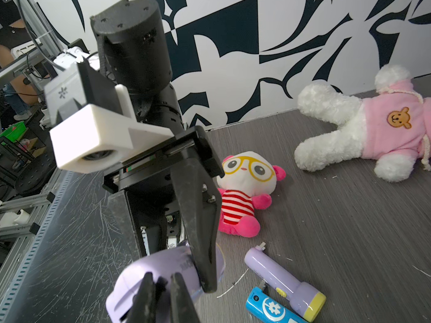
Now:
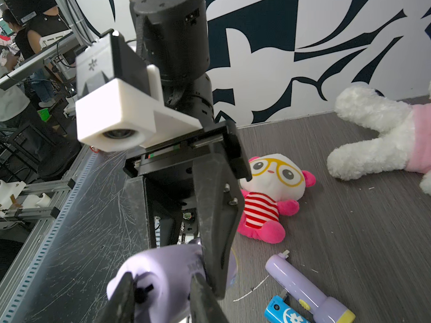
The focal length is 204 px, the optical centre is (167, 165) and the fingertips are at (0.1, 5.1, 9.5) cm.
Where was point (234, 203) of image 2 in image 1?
[213, 200]
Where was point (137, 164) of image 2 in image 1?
[117, 179]
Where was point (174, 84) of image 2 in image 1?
[141, 97]
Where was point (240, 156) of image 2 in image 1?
[212, 157]
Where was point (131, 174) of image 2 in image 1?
[112, 190]
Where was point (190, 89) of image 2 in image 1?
[157, 99]
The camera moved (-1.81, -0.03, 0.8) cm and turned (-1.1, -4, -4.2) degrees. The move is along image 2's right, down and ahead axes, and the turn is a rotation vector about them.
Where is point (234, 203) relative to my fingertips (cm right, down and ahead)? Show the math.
Same point in image 1: (213, 200)
Lens distortion: small
With the camera's turn undone = (213, 200) rotated by (1.1, 4, 4.2) degrees = (225, 200)
Disparity in x = 225 − 234 = -9 px, too small to triangulate
Depth by eye ≈ 15.9 cm
Right of the camera ≈ 5.3 cm
Down from the camera ≈ 2.8 cm
From the fingertips = (right, down, depth) − fingertips = (5.3, 2.8, 15.9) − (0.1, 5.1, 9.5) = (5.2, -2.3, 6.4) cm
Between the fingers? no
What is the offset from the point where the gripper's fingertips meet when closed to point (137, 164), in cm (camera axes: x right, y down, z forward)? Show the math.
Same point in image 1: (117, 179)
Lens distortion: small
With the camera's turn undone = (117, 179) rotated by (1.1, 4, 4.2) degrees = (131, 172)
Disparity in y = 172 − 164 = 8 px, too small to triangulate
Depth by eye ≈ 18.6 cm
Right of the camera = (x − centre x) × depth ÷ focal length = (137 − 167) × 18.6 ÷ 204 = -2.7 cm
Down from the camera = (y − centre y) × depth ÷ focal length = (164 − 165) × 18.6 ÷ 204 = -0.1 cm
From the fingertips = (right, down, depth) − fingertips = (-2.7, -0.1, 18.6) − (0.1, 5.1, 9.5) = (-2.8, -5.2, 9.1) cm
Between the fingers? no
